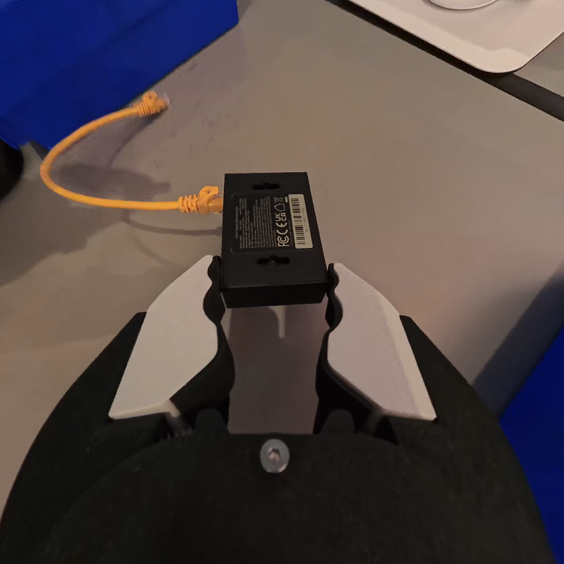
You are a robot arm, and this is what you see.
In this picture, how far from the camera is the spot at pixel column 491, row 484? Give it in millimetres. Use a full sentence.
In this image, the depth of the spot at pixel column 491, row 484 is roughly 50 millimetres.
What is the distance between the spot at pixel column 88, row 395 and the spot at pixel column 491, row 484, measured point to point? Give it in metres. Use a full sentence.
The 3D distance between the spot at pixel column 88, row 395 and the spot at pixel column 491, row 484 comes to 0.090 metres.
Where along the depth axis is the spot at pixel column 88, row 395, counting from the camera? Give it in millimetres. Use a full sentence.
The depth of the spot at pixel column 88, row 395 is 61 millimetres.
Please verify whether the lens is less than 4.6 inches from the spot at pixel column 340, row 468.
Yes
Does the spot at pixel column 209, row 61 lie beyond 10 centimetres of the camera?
Yes
